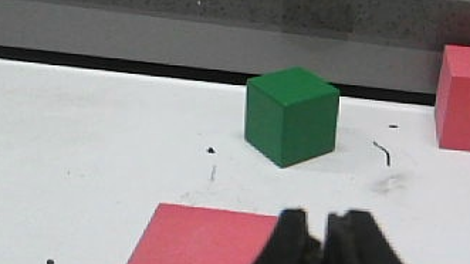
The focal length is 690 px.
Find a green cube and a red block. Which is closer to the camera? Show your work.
Green cube: pixel (293, 105), depth ≈ 46.4 cm
Red block: pixel (192, 254), depth ≈ 29.9 cm
Compare the depths: 29.9 < 46.4
Answer: red block
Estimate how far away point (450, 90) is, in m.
0.50
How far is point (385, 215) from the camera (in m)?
0.44
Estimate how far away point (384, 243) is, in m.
0.10
